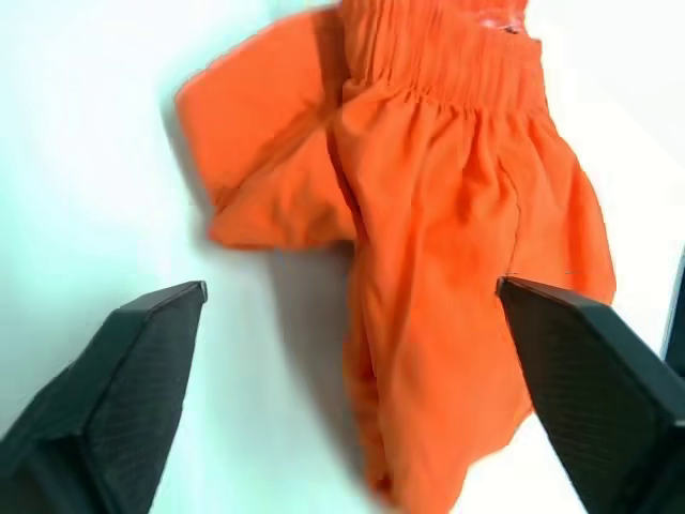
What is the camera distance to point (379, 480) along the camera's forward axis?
0.15 meters

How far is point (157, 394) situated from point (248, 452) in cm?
7.1

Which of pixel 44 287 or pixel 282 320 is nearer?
pixel 44 287

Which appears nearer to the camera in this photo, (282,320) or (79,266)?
(79,266)

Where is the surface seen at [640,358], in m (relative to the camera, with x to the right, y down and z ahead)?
(0.046, 0.015, 0.063)

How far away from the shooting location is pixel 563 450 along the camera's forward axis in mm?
77

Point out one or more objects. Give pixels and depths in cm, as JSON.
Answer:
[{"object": "cloth", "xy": [450, 214], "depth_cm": 14.6}]

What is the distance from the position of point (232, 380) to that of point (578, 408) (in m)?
0.10

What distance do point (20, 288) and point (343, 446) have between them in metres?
0.11

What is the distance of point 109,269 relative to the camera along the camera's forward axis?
4.77 inches

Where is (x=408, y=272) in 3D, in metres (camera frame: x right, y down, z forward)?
(0.022, 0.005, 0.129)

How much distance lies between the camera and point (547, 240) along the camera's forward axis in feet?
0.59

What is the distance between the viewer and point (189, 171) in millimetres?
140

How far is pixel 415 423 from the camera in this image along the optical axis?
0.421ft

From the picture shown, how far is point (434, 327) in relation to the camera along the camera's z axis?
0.13 metres

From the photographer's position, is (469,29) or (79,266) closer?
(79,266)

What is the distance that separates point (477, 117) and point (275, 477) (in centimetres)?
14.5

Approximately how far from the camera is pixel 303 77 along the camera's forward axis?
0.14 metres
